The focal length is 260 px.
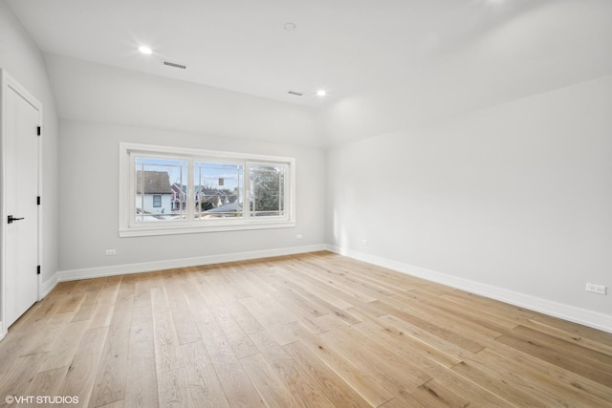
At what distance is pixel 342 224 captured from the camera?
593cm

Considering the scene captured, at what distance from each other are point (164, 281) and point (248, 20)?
3.66m

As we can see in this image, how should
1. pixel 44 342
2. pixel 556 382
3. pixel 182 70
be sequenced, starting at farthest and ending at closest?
pixel 182 70, pixel 44 342, pixel 556 382

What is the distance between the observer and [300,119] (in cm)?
532

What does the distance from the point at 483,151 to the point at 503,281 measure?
5.61ft

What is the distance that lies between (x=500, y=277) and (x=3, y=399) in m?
4.71

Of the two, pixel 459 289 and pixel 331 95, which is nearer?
pixel 459 289

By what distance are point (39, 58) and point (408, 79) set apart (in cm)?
467

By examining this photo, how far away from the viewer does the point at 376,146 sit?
16.8ft

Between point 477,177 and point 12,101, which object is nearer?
point 12,101

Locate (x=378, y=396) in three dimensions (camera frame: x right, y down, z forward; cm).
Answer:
(47, 124, 170)

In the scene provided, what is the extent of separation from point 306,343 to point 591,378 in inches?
82.2

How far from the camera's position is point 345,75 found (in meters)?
3.69

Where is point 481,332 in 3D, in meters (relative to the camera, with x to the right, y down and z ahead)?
(1.68, 1.24, 2.52)

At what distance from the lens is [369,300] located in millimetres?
3299

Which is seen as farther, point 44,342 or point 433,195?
point 433,195

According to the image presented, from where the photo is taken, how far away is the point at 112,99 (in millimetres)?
3930

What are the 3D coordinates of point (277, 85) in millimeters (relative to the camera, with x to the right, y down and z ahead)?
(-432, -1817, 4023)

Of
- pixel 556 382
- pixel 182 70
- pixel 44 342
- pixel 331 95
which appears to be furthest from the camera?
pixel 331 95

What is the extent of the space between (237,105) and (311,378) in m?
4.20

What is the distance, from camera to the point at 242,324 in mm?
2662

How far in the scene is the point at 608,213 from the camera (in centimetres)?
261

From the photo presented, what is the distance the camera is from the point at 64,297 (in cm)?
332
